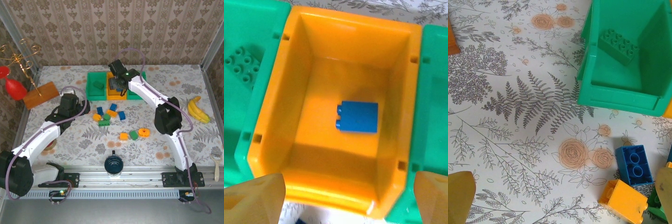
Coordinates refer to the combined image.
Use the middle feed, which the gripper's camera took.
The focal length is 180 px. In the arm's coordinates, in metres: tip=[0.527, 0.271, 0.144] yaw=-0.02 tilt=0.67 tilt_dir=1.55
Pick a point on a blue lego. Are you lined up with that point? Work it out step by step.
Blue lego: pixel (358, 116)
Spot straight below the gripper: (349, 167)
Offset right in the picture ~ 0.010 m
Offset up in the picture ~ 0.051 m
Picture right, in the arm's axes = (cos(yaw), sin(yaw)) = (cos(-0.02), sin(-0.02)) = (1.000, -0.020)
Picture up, in the arm's axes = (-sin(yaw), cos(yaw)) = (0.020, 1.000)
Move = offset right * picture right + offset up * picture up = 0.010 * (1.000, -0.020) + 0.051 * (0.020, 1.000) = (0.011, 0.051) m
New position = tip + move = (0.527, 0.271) + (0.011, 0.051) = (0.538, 0.322) m
Length of the move = sqrt(0.011**2 + 0.051**2) = 0.052 m
Lined up (within 0.02 m)? 0.052 >= 0.02, so no
